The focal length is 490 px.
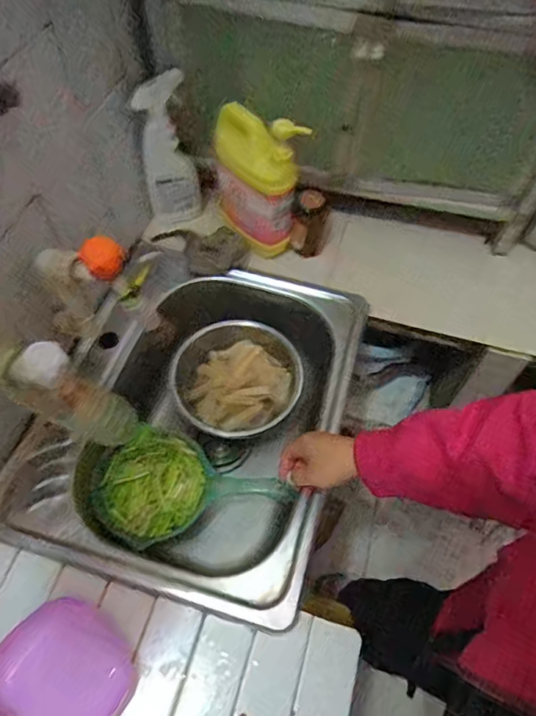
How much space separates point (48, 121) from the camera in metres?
0.585

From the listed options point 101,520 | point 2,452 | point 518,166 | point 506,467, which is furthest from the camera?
point 518,166

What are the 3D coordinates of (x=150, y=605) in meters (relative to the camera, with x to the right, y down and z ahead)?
(-0.138, 0.289, 0.579)

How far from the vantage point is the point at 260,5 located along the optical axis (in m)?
0.630

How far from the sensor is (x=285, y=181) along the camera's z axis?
0.721 m

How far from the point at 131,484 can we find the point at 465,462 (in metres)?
0.471

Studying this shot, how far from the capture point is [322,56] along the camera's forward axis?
0.664 meters

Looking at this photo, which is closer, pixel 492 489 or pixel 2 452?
pixel 492 489

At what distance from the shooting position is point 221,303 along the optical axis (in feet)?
2.800

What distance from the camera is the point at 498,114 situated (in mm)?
737

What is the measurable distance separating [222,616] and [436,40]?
756mm

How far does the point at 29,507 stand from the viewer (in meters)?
0.627

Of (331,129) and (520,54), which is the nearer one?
(520,54)

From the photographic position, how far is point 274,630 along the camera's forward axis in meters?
0.566

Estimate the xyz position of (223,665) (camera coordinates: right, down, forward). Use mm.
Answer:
(-50, 344, 554)

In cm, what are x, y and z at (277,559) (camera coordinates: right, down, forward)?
(1.2, 24.8, 60.8)

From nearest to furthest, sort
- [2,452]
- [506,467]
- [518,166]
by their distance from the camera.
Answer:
[506,467], [2,452], [518,166]

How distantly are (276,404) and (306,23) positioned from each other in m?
0.545

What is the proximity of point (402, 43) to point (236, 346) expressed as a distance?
1.648ft

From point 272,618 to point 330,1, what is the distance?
2.430ft

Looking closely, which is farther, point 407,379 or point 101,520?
point 407,379

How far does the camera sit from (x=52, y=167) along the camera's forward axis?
1.984 feet

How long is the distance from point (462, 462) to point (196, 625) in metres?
0.358
